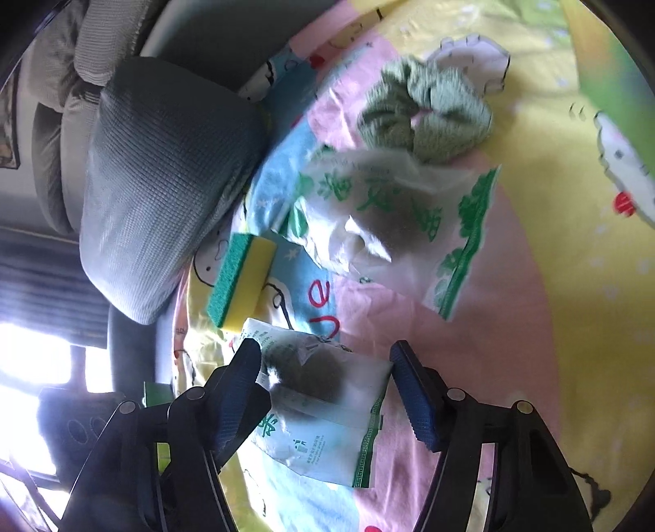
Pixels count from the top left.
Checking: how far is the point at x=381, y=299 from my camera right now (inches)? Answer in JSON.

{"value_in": 5.4}

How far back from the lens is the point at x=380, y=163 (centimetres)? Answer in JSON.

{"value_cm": 9.3}

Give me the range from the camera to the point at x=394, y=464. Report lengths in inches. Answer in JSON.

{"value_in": 4.3}

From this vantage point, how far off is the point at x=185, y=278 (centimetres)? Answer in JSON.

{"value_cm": 40.8}

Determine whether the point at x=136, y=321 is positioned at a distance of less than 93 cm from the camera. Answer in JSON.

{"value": true}

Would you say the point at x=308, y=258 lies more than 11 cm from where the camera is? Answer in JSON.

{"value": true}

